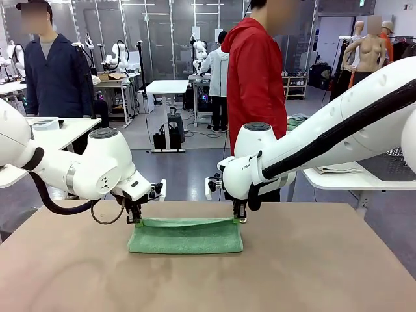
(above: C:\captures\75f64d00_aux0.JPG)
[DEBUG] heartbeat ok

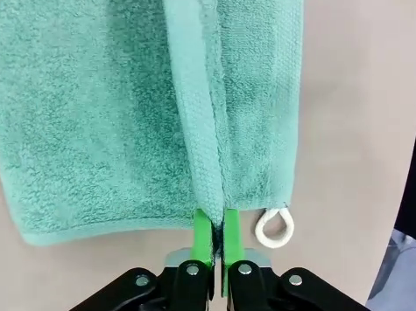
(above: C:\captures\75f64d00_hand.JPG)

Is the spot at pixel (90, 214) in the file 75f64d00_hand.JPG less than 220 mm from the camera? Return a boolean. True
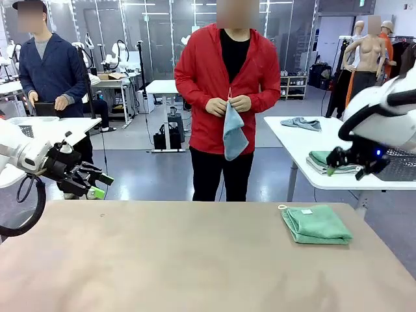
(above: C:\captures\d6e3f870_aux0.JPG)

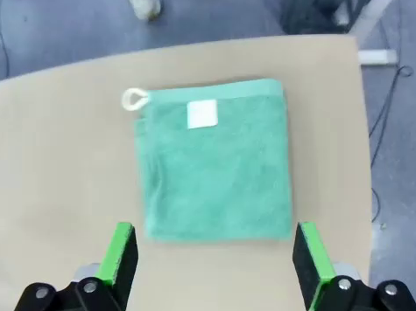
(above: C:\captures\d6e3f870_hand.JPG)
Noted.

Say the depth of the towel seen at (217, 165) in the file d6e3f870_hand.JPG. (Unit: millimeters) Around 355 mm.
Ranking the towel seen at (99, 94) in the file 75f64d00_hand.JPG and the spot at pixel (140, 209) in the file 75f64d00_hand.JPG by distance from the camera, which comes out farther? The spot at pixel (140, 209) in the file 75f64d00_hand.JPG.
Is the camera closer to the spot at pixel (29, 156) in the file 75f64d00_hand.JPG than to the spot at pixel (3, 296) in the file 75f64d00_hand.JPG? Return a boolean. True
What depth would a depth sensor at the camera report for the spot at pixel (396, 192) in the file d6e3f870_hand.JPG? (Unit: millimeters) 1161 mm, roughly.
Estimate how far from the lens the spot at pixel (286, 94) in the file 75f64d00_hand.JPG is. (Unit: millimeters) I'd say 179 mm.
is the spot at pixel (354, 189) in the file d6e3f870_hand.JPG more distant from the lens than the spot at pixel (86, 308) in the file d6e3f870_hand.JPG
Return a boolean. True
